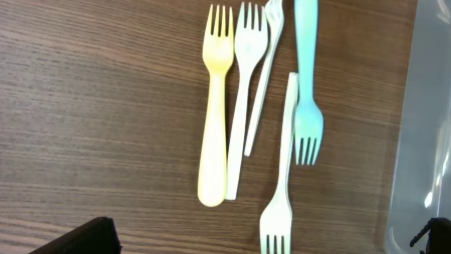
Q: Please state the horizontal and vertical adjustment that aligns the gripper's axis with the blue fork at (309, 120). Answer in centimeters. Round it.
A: 3 cm right / 5 cm down
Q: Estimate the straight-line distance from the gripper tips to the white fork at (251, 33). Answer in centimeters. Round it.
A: 20 cm
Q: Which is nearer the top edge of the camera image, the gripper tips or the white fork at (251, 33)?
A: The white fork at (251, 33)
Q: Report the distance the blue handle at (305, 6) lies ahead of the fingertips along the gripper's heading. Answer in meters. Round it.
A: 0.23 m
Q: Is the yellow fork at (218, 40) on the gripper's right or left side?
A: Left
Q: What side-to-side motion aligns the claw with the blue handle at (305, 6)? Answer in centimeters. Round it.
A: 3 cm right
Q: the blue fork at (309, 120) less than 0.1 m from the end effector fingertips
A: No
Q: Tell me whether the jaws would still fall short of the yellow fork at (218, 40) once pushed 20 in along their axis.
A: No
